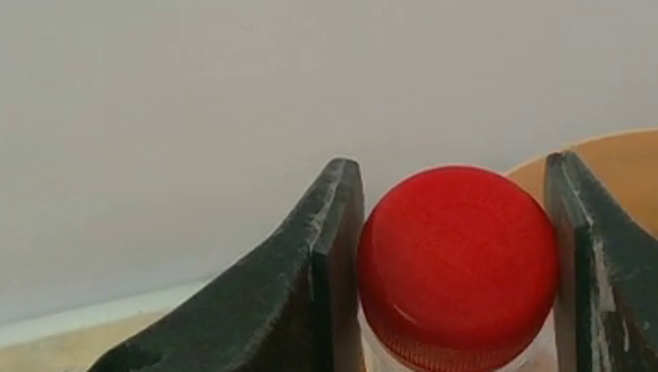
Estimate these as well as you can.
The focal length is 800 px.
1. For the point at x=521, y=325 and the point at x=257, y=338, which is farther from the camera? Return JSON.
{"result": "point at x=521, y=325"}
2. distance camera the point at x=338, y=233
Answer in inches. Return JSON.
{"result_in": 4.5}
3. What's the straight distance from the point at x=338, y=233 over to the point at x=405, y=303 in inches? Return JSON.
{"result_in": 0.7}
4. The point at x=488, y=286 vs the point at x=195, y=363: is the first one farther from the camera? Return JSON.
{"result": true}
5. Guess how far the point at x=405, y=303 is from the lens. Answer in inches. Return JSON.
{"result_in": 4.8}
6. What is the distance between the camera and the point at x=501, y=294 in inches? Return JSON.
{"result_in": 4.8}
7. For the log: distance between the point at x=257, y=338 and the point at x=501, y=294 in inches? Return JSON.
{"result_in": 2.1}
